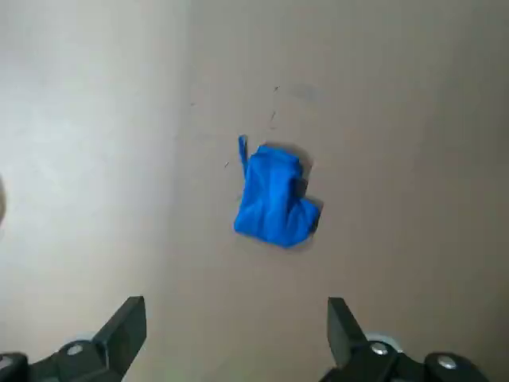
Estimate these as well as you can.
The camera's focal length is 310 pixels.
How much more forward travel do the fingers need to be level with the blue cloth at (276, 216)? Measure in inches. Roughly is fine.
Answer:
Close to 12 in.
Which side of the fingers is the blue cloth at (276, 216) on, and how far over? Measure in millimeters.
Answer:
Approximately 39 mm to the right.
